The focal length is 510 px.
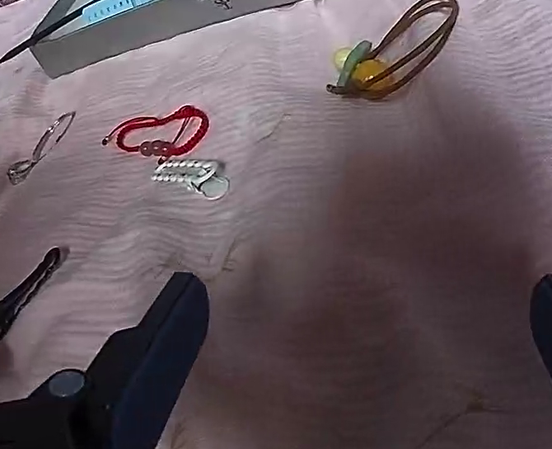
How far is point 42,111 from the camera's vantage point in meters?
0.35

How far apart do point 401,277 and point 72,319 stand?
0.13 metres

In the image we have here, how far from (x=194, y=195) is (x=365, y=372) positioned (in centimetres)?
11.2

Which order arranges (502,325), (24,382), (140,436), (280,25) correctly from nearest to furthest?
1. (140,436)
2. (502,325)
3. (24,382)
4. (280,25)

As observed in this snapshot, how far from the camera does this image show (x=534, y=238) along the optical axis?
0.13 meters

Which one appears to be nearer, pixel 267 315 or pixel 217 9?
pixel 267 315

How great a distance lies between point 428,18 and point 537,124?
8.7 centimetres

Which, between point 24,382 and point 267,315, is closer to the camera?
point 267,315

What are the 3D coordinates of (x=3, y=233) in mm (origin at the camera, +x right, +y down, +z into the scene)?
(-159, 10, 264)

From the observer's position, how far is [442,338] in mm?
135

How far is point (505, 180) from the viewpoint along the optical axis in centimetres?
14.6

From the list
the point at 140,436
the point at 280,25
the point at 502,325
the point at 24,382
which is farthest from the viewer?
the point at 280,25

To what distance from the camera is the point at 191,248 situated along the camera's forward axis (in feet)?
0.65

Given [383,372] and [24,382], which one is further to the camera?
[24,382]

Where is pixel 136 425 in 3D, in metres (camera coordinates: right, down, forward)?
(-0.026, 0.036, 0.083)

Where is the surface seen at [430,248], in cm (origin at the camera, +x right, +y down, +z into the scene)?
(4.8, 0.8, 15.3)

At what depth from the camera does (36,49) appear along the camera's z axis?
352mm

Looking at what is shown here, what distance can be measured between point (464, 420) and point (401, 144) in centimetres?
10.6

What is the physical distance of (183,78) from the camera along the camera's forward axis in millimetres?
282

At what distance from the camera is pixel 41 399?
7.8cm

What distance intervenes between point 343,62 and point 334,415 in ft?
0.52

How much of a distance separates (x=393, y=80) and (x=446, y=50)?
26 millimetres

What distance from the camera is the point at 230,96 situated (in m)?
0.25
